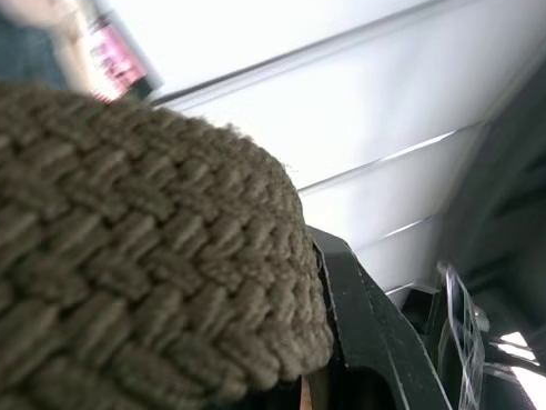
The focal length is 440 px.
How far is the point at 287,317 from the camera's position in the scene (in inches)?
2.32

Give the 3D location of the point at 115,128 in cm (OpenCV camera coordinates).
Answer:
(-2.1, -1.0, 5.9)

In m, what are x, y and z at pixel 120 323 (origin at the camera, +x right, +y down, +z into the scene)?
(-0.018, 0.014, 0.050)

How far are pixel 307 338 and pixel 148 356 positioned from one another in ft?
0.071

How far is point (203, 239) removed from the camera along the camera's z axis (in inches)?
2.28

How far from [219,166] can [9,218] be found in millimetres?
28

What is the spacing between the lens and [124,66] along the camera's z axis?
0.939 metres

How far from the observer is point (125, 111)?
0.198ft

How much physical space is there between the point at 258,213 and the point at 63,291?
0.091ft

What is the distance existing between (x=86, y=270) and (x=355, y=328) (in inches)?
1.54

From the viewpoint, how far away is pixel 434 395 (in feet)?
0.200

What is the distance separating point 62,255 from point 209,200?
0.020 metres

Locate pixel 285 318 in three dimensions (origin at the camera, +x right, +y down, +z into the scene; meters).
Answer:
(0.002, 0.015, 0.059)

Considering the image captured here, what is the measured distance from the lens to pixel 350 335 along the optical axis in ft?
0.211

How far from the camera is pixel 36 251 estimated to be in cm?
4.9

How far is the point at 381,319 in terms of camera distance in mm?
68

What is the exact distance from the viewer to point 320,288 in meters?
0.067
